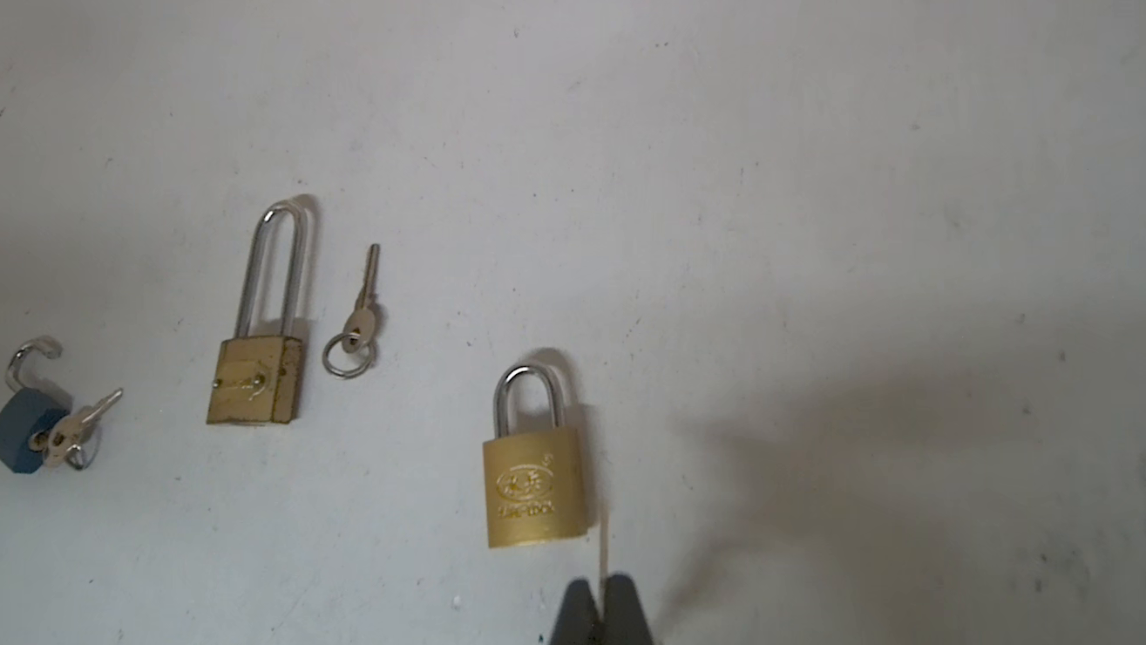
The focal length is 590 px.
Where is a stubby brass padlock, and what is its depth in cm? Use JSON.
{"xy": [532, 465], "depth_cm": 14.4}
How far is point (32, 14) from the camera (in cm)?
35.0
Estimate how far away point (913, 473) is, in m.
0.123
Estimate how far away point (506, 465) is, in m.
0.146
